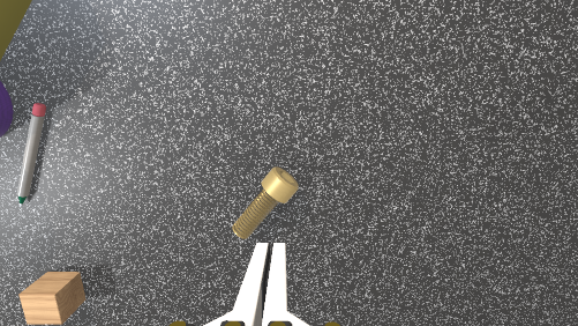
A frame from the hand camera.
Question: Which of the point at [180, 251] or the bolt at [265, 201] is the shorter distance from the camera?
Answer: The bolt at [265, 201].

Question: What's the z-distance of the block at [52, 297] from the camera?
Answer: 23.9 cm.

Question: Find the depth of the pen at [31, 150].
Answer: 22.9 cm.

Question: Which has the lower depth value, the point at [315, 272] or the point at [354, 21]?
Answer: The point at [354, 21].

